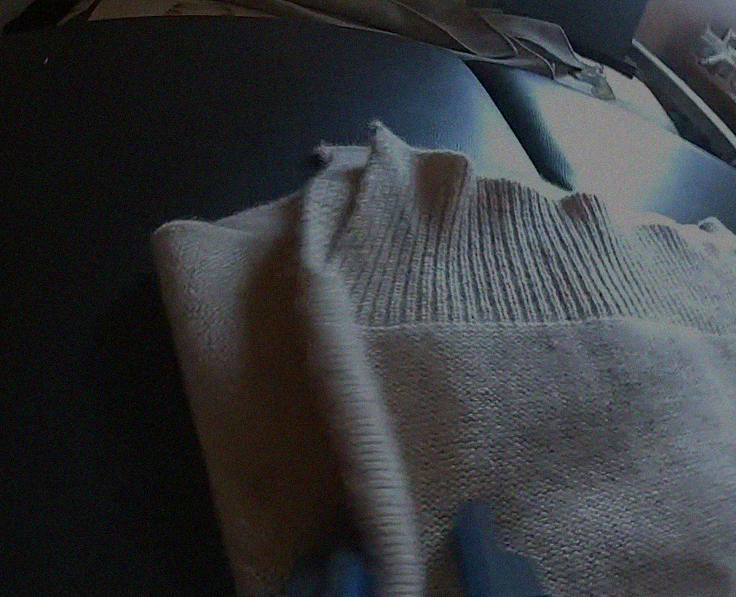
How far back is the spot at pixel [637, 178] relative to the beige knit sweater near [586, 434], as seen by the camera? 212 millimeters.
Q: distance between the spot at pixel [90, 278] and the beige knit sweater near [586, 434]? 181 millimeters.
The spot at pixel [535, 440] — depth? 134 millimeters.
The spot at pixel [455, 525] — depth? 109 millimeters.
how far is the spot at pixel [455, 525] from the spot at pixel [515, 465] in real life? 29 millimeters.
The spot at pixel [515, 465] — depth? 128 millimeters.
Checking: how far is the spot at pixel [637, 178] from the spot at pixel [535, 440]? 309 millimeters.
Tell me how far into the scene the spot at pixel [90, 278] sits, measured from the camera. 163 millimeters.
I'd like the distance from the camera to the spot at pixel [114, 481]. 120 millimeters.
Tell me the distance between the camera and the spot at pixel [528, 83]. 398 millimeters.
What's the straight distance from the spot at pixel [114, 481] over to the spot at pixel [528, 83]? 429 millimeters.
